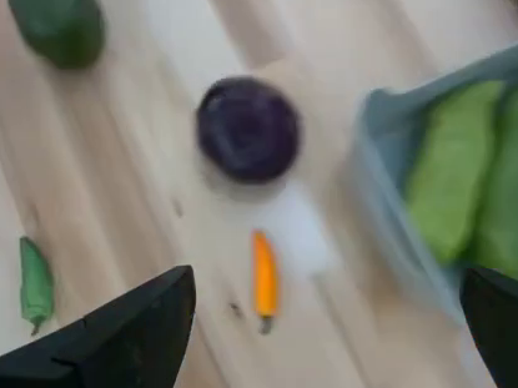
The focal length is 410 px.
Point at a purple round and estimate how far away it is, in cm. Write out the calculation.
Position in the image: (250, 125)
Edge pixels: (248, 76), (248, 184)
Apparent size = 184 - 76 = 108 px
Real size ≈ 6.5 cm
Distance = focal length * real size / apparent size = 410 * 6.5 / 108 = 24.7 cm
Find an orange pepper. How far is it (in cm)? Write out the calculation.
Position in the image: (263, 278)
Edge pixels: (266, 236), (266, 333)
Apparent size = 333 - 236 = 97 px
Real size ≈ 6.2 cm
Distance = focal length * real size / apparent size = 410 * 6.2 / 97 = 26.2 cm
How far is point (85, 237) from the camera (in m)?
0.261
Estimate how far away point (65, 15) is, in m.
0.248
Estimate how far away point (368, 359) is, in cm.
25.9
